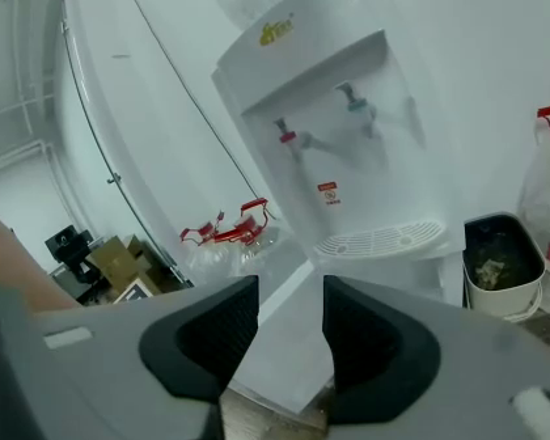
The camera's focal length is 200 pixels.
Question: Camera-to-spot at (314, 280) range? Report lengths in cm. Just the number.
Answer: 43.6

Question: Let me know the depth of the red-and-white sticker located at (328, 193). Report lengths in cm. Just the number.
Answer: 33.9

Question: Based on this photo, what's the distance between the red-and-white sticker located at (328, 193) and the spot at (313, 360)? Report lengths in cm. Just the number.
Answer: 59.0

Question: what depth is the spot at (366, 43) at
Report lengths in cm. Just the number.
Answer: 15.9

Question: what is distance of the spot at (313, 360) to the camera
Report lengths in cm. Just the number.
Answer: 61.0

